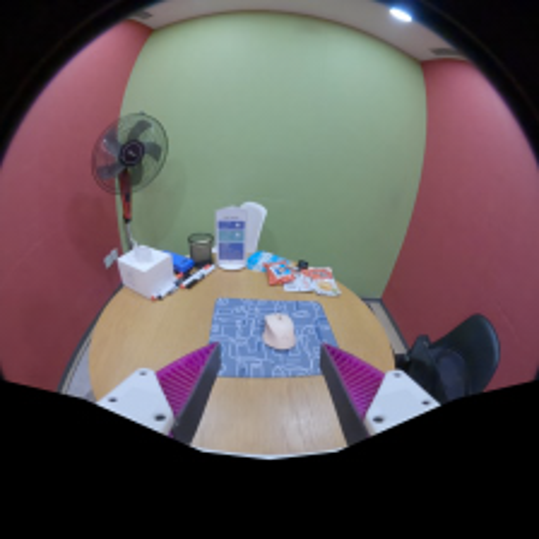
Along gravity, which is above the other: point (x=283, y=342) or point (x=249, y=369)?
Point (x=283, y=342) is higher.

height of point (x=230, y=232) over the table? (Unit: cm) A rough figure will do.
It's 13 centimetres up.

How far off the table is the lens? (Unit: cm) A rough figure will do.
It's 38 centimetres up.

